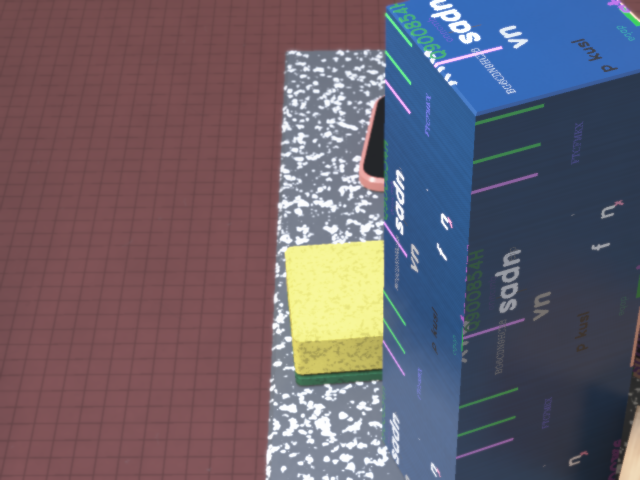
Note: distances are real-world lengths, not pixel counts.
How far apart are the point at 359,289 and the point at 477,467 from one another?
126 millimetres

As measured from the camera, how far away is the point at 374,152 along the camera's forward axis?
77.4 centimetres

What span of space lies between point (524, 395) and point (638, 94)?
4.97 inches

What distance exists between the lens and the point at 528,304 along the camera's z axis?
519 millimetres

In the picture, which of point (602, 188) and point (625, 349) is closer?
point (602, 188)

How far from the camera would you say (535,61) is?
0.476 metres

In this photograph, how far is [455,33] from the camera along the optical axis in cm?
48.8

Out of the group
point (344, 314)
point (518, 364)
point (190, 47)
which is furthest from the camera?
point (190, 47)

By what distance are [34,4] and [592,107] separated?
1.720 m

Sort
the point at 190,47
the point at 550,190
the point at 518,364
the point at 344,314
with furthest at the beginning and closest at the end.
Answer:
1. the point at 190,47
2. the point at 344,314
3. the point at 518,364
4. the point at 550,190

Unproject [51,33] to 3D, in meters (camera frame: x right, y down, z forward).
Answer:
(-0.356, -0.274, 2.048)

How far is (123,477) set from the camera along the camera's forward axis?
4.817ft

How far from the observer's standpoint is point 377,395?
0.660 metres

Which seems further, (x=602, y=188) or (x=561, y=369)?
(x=561, y=369)

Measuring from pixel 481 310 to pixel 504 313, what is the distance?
0.39 inches

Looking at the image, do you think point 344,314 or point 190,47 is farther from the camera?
point 190,47

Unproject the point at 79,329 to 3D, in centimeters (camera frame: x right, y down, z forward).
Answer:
(-25.3, 9.4, 162.2)

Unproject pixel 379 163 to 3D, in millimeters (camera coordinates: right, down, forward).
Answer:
(30, -38, 767)

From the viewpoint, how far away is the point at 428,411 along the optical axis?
0.572 m

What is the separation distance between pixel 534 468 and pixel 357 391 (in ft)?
0.350

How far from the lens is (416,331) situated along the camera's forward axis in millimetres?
561

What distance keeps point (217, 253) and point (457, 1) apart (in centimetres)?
122.0

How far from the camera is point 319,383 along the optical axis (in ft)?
2.178
